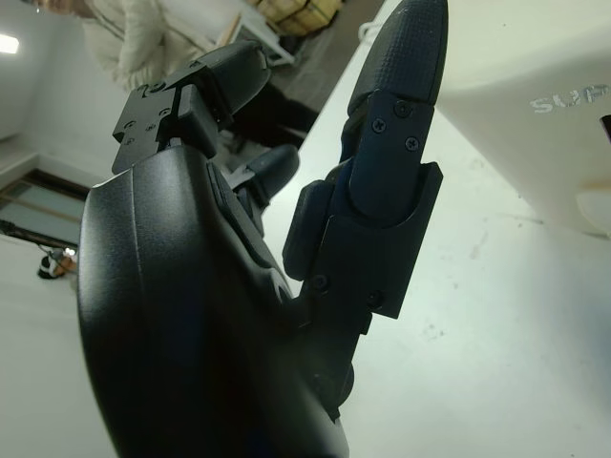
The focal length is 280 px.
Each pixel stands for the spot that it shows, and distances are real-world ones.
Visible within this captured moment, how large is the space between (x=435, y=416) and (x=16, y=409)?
5.915 feet

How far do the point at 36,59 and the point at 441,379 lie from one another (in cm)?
350.5

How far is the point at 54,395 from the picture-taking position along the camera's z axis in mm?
1291

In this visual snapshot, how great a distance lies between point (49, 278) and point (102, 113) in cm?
161.0

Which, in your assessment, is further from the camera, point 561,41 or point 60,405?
point 60,405

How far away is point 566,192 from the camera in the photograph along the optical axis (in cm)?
11.5

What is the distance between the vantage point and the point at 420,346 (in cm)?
19.3

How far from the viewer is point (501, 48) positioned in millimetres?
81

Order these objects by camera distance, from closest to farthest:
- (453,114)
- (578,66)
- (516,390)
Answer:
(578,66), (453,114), (516,390)

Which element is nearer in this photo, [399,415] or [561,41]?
[561,41]

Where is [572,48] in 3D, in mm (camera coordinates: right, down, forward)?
(66, -42, 66)

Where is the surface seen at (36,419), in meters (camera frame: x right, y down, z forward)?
(-1.141, 0.864, 1.185)

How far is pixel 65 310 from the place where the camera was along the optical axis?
1.645m

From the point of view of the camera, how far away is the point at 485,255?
0.183 metres

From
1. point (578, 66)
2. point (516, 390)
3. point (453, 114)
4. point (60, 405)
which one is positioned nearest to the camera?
point (578, 66)

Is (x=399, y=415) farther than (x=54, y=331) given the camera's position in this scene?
No

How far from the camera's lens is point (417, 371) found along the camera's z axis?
189mm

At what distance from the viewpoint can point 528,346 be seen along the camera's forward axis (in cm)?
15.0

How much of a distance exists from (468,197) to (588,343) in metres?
0.108

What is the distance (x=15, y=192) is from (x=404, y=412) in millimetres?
3556

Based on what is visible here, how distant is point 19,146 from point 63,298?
2.020 m

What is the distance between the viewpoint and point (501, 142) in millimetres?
103

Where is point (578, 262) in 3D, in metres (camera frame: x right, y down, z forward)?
(0.147, 0.022, 0.146)
